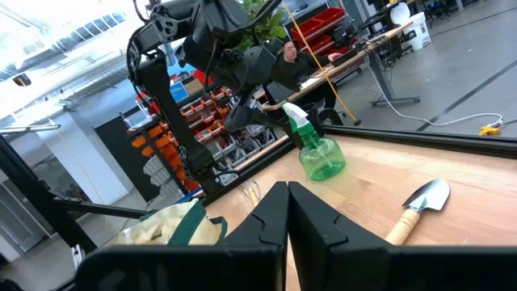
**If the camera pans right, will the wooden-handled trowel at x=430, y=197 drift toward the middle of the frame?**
yes

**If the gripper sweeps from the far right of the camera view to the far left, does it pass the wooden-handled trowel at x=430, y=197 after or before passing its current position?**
before

